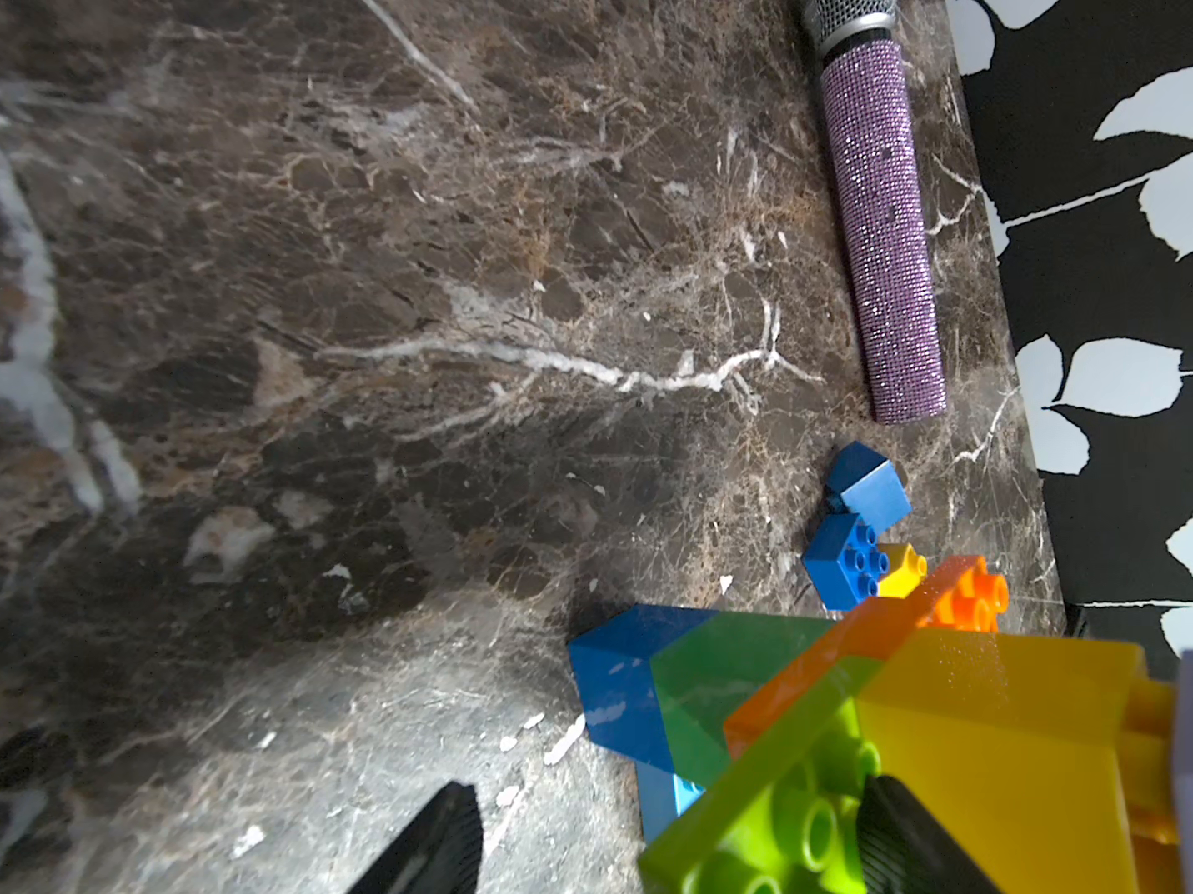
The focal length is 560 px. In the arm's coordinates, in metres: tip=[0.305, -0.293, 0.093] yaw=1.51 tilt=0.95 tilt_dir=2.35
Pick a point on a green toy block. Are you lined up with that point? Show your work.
Green toy block: pixel (749, 871)
Where the gripper would land if it went straight down: (660, 801)
Error right in the image ≈ -0.003 m
Error up in the image ≈ -0.002 m
Image right, in the arm's axes = (cos(yaw), sin(yaw)) = (cos(1.51), sin(1.51)) = (0.061, 0.998)
Image up, in the arm's axes = (-sin(yaw), cos(yaw)) = (-0.998, 0.061)
Move = error right × image right + error up × image up = -0.003 × (0.061, 0.998) + (-0.002) × (-0.998, 0.061) = (0.002, -0.003) m
Target = tip + move = (0.305, -0.293) + (0.002, -0.003) = (0.307, -0.296) m
Length of the move = √(0.002² + (-0.003)²) = 0.004 m
Lined up (within 0.02 m)? 0.004 < 0.02, so yes
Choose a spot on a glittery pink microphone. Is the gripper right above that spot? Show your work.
Glittery pink microphone: pixel (899, 389)
Where the gripper would land if it went straight down: (660, 801)
Error right in the image ≈ 0.230 m
Error up in the image ≈ 0.136 m
Image right, in the arm's axes = (cos(yaw), sin(yaw)) = (cos(1.51), sin(1.51)) = (0.061, 0.998)
Image up, in the arm's axes = (-sin(yaw), cos(yaw)) = (-0.998, 0.061)
Move = error right × image right + error up × image up = 0.230 × (0.061, 0.998) + 0.136 × (-0.998, 0.061) = (-0.122, 0.238) m
Target = tip + move = (0.305, -0.293) + (-0.122, 0.238) = (0.183, -0.055) m
Length of the move = √((-0.122)² + 0.238²) = 0.267 m
Lined up (within 0.02 m)? 0.267 ≥ 0.02, so no
